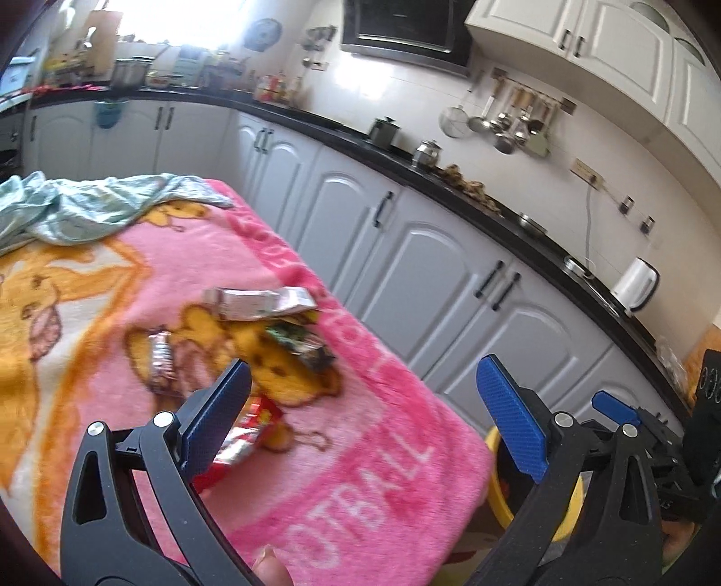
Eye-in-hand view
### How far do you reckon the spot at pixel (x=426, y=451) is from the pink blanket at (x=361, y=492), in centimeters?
9.0 centimeters

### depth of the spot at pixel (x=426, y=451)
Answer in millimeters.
Its depth is about 251 millimeters.

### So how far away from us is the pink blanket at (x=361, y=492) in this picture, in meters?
Around 0.193 meters.

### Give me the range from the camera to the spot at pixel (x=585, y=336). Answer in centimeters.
Around 57.0 centimeters.

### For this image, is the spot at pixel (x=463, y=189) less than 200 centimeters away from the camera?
Yes

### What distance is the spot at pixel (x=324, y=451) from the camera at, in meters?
The camera is 0.216 meters from the spot at pixel (x=324, y=451).

